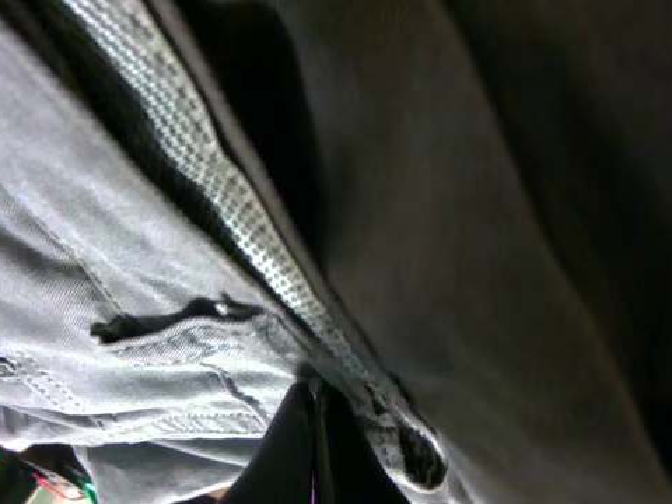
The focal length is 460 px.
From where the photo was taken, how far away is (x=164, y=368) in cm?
10.6

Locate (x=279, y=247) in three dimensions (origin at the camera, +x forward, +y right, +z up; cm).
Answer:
(7.2, -0.9, 0.1)

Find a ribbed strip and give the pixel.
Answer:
(231, 193)

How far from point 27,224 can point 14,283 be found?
15 mm

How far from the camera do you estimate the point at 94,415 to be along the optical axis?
13.8 centimetres

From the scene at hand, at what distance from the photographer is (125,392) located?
118mm

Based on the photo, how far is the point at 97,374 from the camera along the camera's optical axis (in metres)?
0.113

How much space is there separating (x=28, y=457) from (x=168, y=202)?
49.9cm

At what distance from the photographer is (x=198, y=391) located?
0.363ft

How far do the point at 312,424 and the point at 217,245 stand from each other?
33mm

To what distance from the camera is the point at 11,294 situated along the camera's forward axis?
0.098 meters

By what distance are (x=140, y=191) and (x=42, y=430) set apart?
0.138 metres

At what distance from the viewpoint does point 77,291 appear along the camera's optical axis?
93mm

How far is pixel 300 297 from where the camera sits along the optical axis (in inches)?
3.05

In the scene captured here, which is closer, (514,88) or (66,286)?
(514,88)

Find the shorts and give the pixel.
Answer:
[81,240]

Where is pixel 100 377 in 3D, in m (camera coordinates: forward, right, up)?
(0.115, -0.061, -0.033)

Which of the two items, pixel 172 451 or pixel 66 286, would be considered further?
pixel 172 451
